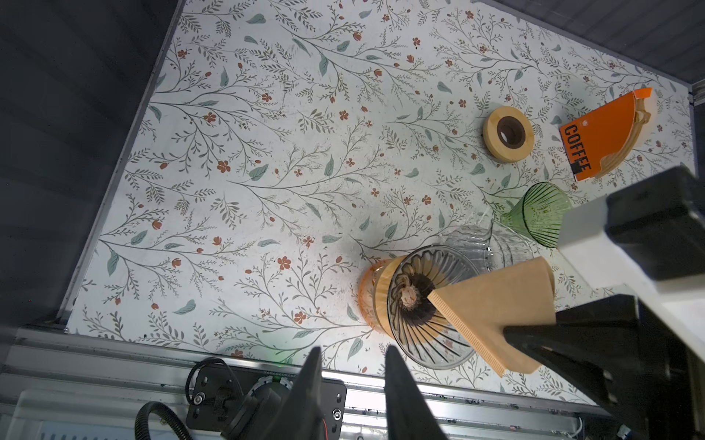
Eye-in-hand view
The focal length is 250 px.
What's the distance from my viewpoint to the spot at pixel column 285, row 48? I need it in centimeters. 42.1 cm.
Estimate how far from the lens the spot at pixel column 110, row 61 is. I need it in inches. 13.5 in.
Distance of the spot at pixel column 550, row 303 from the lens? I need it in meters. 0.185 m.
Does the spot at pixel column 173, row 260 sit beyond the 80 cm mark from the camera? No.
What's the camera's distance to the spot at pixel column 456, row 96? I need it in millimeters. 476 mm.
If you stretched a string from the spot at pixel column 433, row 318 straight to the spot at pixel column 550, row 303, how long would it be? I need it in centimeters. 12.7 cm.
